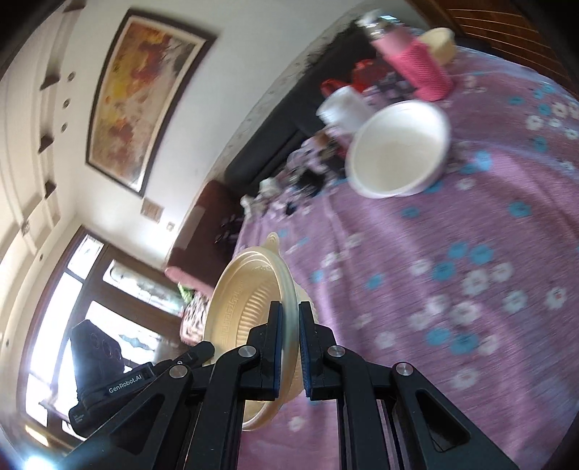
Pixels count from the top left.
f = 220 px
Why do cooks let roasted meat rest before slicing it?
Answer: So it keeps more of its juices
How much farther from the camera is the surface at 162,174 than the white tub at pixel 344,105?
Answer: 163.8 cm
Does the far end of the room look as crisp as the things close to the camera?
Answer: No, it's blurrier
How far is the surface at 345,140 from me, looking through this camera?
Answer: 37.4 cm
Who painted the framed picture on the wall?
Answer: Can't tell from the photo
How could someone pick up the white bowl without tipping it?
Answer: Grip the rim and keep it level
